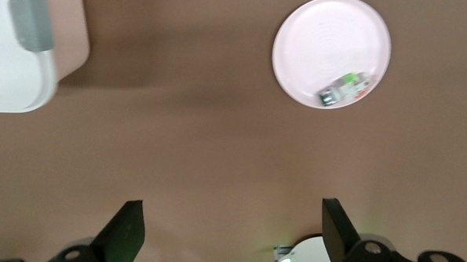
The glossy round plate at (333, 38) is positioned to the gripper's right.
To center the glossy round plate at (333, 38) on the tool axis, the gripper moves 5.7 in right and 4.4 in up.
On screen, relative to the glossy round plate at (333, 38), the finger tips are lower.
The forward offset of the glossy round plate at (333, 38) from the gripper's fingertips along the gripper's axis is 13.4 in.
